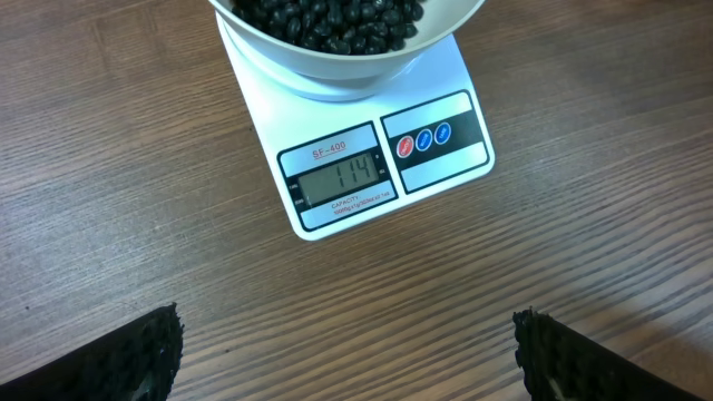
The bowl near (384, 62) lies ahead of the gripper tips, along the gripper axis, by 112 mm.
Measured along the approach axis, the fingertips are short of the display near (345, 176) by 153 mm.
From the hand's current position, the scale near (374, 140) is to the right.
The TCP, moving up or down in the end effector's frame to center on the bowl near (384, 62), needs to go 56 mm up.
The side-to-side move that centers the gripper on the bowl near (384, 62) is 14 mm right.
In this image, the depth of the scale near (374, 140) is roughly 243 mm.
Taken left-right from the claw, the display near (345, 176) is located 7 mm left.
